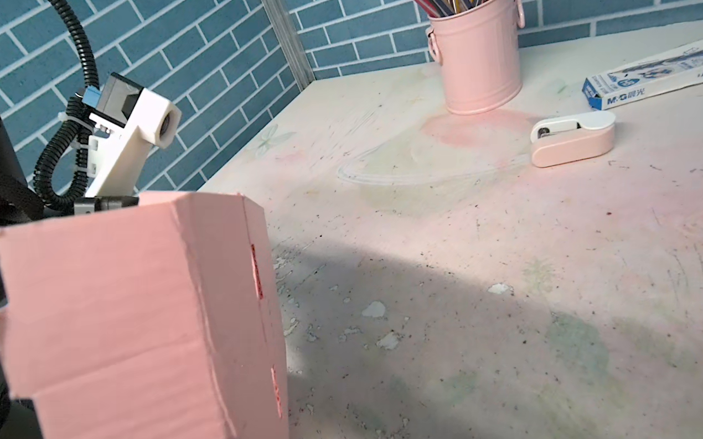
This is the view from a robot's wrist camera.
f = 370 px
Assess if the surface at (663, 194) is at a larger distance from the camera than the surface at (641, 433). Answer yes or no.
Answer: Yes.
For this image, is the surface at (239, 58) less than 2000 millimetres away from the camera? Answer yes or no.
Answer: Yes.
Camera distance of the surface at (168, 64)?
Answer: Approx. 697 millimetres.
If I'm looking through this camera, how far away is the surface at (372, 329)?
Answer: Approx. 326 millimetres.
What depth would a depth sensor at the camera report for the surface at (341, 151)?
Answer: Approx. 584 millimetres.
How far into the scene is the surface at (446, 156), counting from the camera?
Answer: Approx. 473 millimetres.
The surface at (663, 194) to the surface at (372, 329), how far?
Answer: Approx. 248 millimetres.
